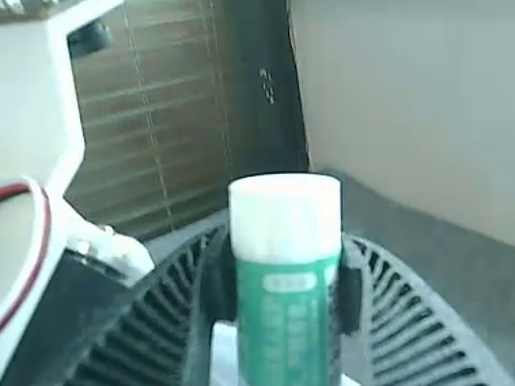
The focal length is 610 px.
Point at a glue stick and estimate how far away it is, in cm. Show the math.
Position in the image: (284, 215)
Edges: (237, 314), (335, 313)
Apparent size = sqrt((335 - 237)^2 + (314 - 313)^2) = 98 px
Physical size ≈ 1.8 cm
Depth = focal length * physical size / apparent size = 610 * 1.8 / 98 = 11.2 cm
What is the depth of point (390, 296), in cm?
10.6
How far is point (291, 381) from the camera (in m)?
0.11
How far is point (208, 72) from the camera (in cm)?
76.7
